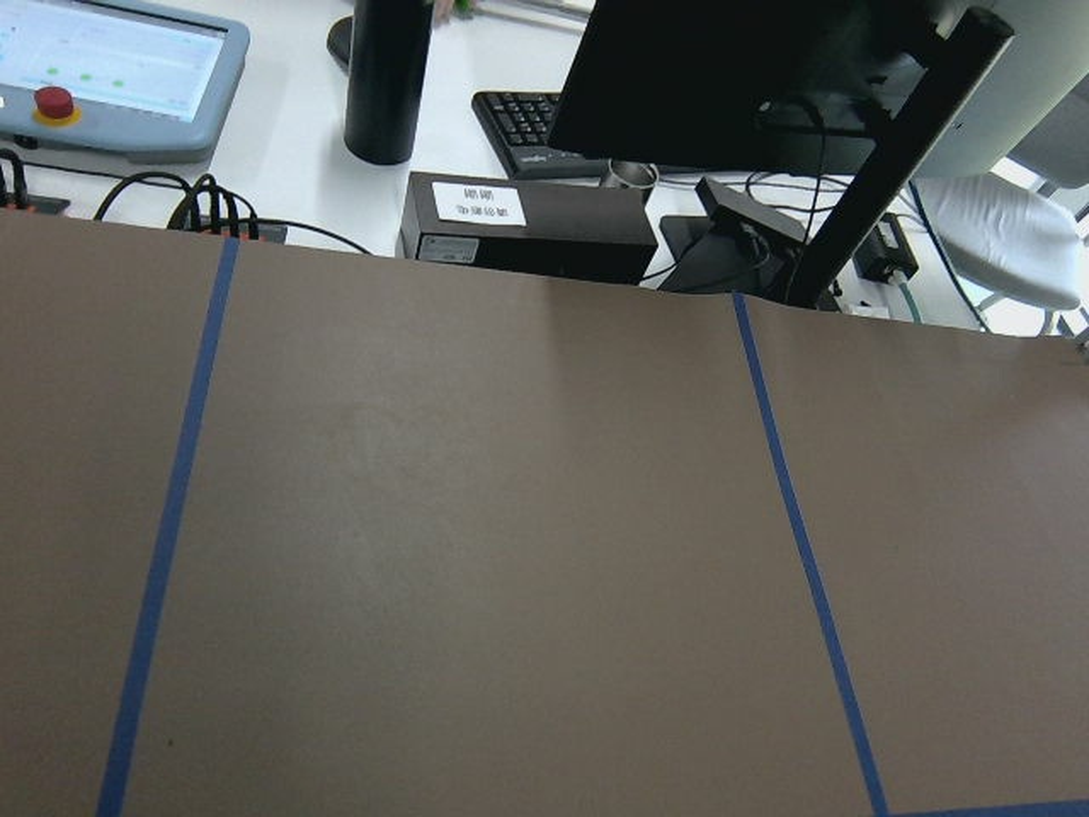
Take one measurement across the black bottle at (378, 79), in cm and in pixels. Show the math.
Real size ≈ 6.6 cm
Endpoints: (350, 77), (421, 83)
Size in the image = √((421 − 350)² + (83 − 77)²) = 71 px
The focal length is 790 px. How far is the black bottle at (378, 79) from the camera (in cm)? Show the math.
Depth = focal length × real size / size in the image = 790 × 6.6 / 71 = 73.4 cm
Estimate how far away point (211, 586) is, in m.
0.418
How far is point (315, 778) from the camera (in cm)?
38.0
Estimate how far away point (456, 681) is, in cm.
42.4
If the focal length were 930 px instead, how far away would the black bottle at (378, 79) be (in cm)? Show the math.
Depth = focal length × real size / size in the image = 930 × 6.6 / 71 = 86.5 cm
